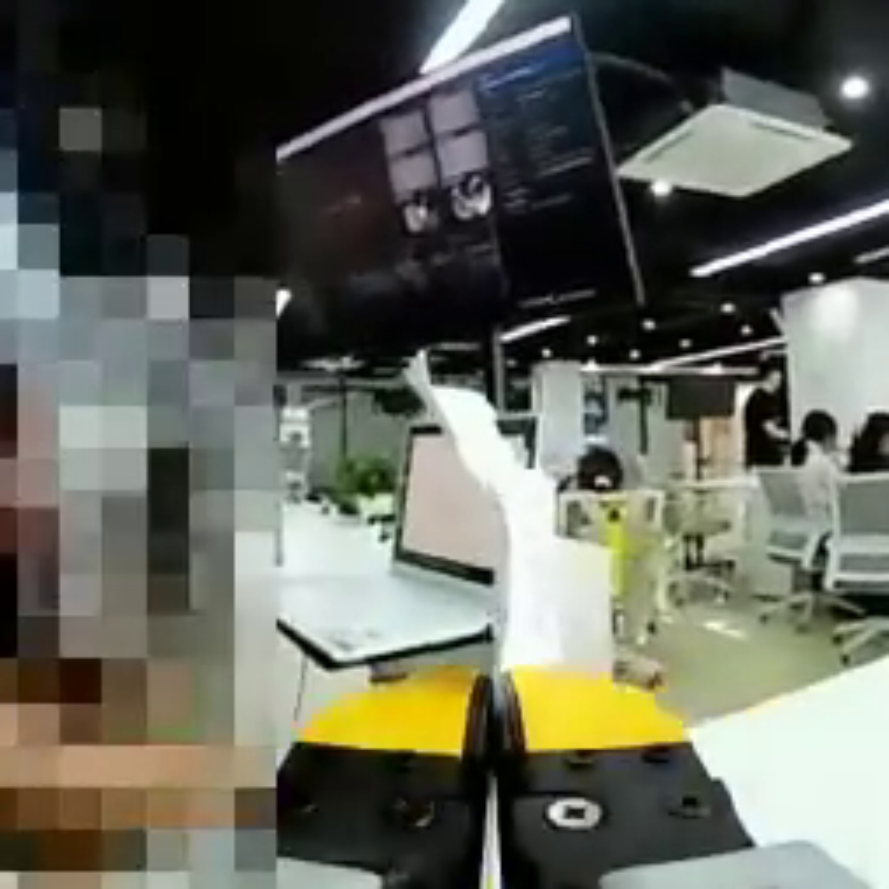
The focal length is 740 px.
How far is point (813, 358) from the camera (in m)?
5.084
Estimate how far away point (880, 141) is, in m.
3.842
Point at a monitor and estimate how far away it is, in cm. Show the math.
Pixel: (453, 208)
Opposite edges: (412, 86), (469, 339)
Size in the image = √((469 - 412)² + (339 - 86)²) = 259 px
Physical size ≈ 35.1 cm
Distance from the camera = focal length × physical size / size in the image = 740 × 35.1 / 259 = 100.3 cm
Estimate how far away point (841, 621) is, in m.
3.309
